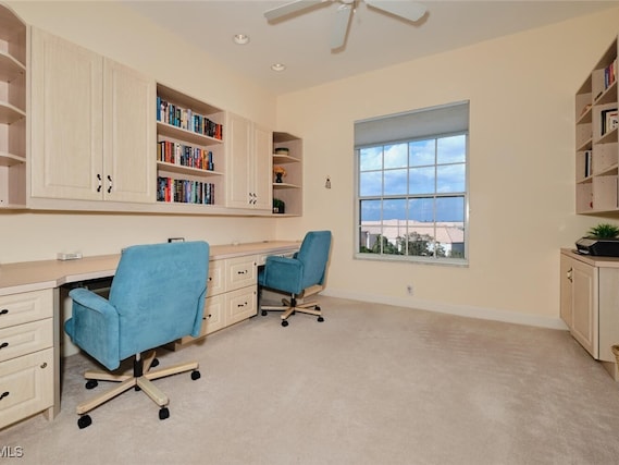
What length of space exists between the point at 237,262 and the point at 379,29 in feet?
9.12

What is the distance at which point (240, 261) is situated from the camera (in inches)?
120

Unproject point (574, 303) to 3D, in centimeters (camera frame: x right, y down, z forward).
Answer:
(222, 59, 265)

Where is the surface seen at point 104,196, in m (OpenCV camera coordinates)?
(-1.56, -0.27, 2.23)

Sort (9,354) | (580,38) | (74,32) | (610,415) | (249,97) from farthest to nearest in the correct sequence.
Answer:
(249,97) > (580,38) > (74,32) > (610,415) > (9,354)

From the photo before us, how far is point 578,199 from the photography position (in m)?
3.07

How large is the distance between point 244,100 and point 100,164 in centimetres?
244

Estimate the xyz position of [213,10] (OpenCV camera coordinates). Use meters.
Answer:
(-0.91, -2.09, 2.82)

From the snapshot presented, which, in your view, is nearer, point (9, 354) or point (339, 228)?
point (9, 354)

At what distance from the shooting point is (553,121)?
316 centimetres

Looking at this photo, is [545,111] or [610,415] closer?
[610,415]

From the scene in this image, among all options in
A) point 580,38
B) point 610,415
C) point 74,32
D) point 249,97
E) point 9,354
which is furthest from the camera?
point 249,97

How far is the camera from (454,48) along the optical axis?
3.55 meters

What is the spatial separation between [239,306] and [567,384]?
2.59 metres

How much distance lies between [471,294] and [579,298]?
1.07 metres

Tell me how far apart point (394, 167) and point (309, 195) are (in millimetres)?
1248

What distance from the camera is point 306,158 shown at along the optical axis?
4.55 m

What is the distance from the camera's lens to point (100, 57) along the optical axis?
2194 mm

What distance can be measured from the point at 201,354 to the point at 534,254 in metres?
3.38

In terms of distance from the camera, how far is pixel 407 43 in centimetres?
340

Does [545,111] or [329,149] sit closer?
[545,111]

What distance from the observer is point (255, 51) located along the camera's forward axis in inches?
138

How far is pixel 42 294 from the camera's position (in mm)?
1494
